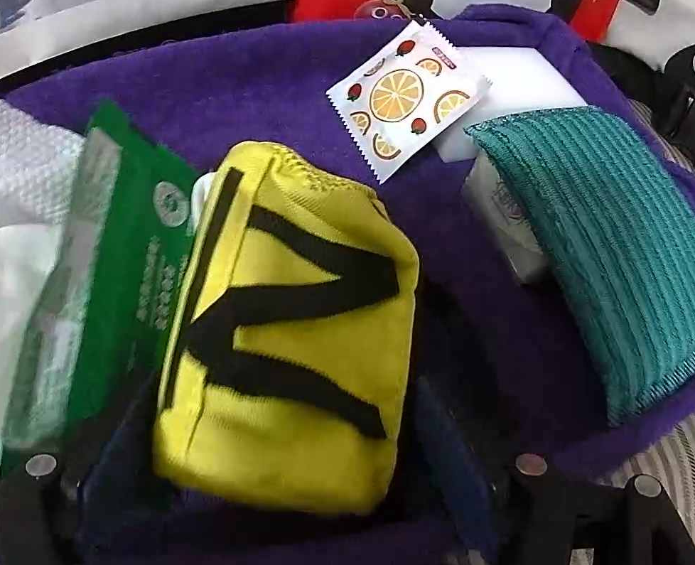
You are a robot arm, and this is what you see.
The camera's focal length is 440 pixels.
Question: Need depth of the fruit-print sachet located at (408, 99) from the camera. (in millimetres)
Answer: 173 millimetres.

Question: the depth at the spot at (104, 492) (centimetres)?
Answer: 6.8 centimetres.

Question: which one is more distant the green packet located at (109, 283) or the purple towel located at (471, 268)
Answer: The purple towel.

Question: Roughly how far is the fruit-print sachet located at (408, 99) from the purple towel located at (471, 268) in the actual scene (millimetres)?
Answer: 75 millimetres.

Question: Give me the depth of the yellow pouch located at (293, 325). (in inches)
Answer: 4.3 inches.

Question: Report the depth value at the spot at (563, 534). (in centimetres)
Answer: 5.8 centimetres.

